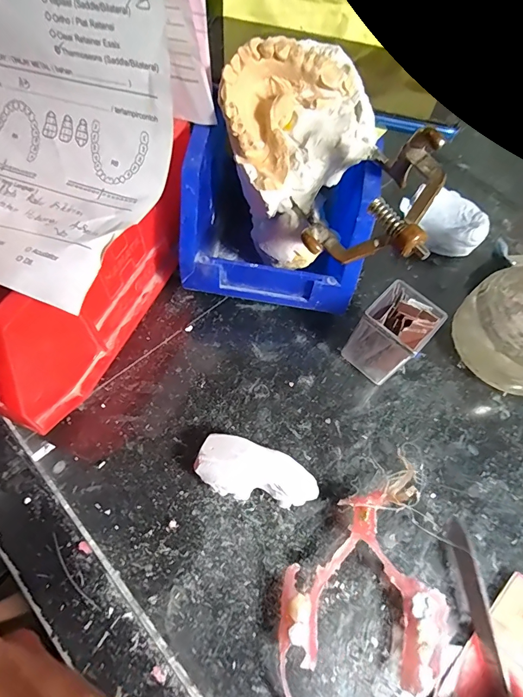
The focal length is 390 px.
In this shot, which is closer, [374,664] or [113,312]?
[374,664]

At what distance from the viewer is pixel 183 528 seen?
19.6cm

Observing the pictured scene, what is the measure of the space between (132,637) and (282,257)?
206 mm

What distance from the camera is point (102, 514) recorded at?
197 mm

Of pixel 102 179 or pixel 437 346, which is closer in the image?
pixel 102 179

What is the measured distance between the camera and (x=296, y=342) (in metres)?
0.251

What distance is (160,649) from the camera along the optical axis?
173 mm

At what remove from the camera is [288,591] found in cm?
17.3

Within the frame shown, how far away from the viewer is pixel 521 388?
0.787 ft

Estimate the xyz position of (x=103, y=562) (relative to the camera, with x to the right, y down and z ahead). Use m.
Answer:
(-0.077, 0.104, 0.187)

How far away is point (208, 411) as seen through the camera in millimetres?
224

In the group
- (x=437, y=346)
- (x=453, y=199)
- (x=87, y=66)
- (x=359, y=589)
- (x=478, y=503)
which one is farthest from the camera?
(x=453, y=199)

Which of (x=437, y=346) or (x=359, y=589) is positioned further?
(x=437, y=346)

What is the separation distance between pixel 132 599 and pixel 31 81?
0.242 m

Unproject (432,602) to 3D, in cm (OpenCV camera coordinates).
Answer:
(7.7, 11.4, 17.3)

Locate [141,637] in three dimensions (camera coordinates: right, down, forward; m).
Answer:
(-0.054, 0.131, 0.175)

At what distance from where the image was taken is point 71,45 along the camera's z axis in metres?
0.153

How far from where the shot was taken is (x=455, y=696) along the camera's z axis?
0.555 ft

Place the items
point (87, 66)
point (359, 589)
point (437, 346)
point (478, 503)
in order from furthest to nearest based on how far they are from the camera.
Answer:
point (437, 346) → point (478, 503) → point (359, 589) → point (87, 66)

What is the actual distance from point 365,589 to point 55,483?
16.6 centimetres

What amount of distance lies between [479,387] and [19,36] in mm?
299

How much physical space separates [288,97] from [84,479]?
220mm

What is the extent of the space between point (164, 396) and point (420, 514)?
6.11 inches
